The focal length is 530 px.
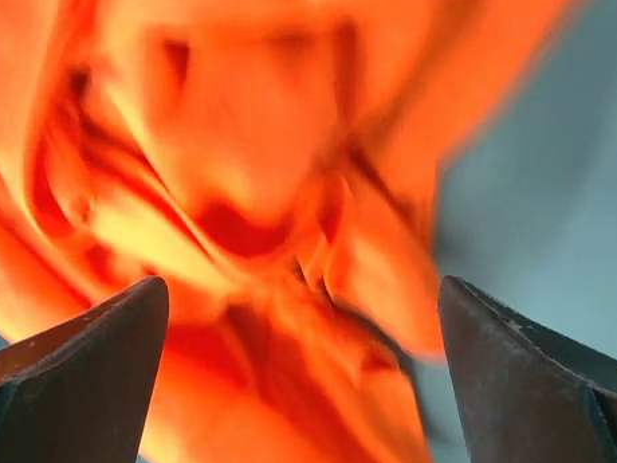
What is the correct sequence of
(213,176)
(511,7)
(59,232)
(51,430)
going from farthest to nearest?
1. (59,232)
2. (213,176)
3. (511,7)
4. (51,430)

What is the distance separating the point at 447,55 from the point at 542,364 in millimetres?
99

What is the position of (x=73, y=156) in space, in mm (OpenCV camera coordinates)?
(-87, -28, 193)

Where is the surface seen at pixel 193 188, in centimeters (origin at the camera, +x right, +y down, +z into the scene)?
(-3.8, -1.4, 17.5)

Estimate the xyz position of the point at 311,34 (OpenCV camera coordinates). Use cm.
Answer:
(0.1, -5.6, 14.8)

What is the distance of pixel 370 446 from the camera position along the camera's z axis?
24.2 cm

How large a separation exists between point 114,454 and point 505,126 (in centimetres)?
14.5

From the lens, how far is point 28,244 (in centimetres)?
23.4

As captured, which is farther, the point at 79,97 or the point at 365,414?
the point at 365,414

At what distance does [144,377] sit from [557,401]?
93 mm

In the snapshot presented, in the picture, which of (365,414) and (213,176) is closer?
(213,176)

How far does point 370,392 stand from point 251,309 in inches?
2.55

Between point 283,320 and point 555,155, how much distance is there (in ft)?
0.42

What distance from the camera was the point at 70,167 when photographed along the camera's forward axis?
0.19 metres

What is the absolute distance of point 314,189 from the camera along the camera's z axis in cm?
17.6

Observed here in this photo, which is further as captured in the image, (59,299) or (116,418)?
(59,299)

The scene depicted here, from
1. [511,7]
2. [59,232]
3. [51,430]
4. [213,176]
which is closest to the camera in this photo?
[51,430]

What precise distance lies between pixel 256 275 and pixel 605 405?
137 mm

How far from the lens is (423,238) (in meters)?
0.19

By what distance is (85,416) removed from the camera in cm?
9.6

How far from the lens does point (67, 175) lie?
0.19 m

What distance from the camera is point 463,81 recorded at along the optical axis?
0.16 metres

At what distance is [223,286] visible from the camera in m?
0.21
